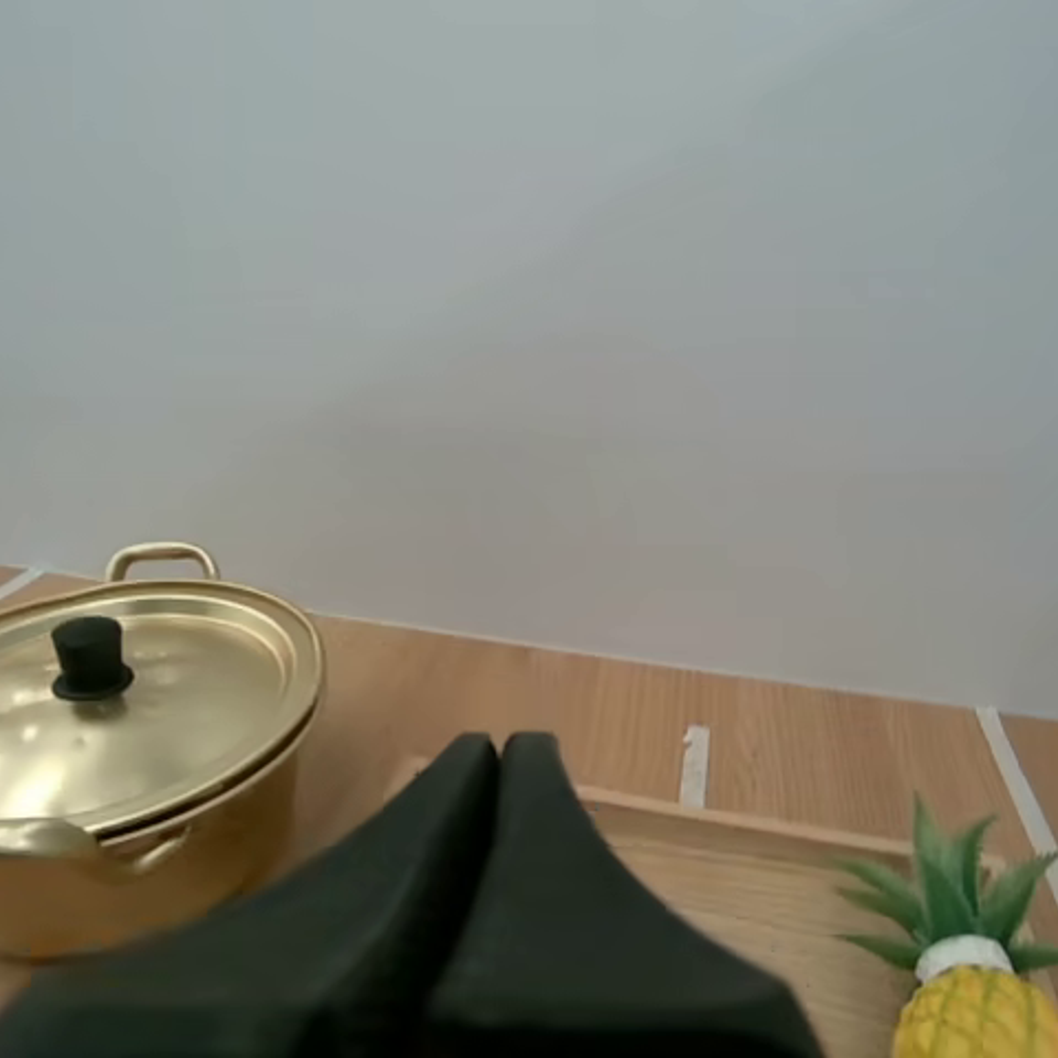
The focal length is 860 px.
Moving your eyes upward from the bottom of the picture, which do you hit first: the black knob or the toy pineapple?
The toy pineapple
Suppose a robot must pull the toy pineapple, not push it, so it ends up further off-centre in the image. Which side of the toy pineapple should the gripper hold, right or left?
Right
If the black knob were nudged slightly to the right in the image, would the gap between it and the toy pineapple in the photo shrink?
Yes
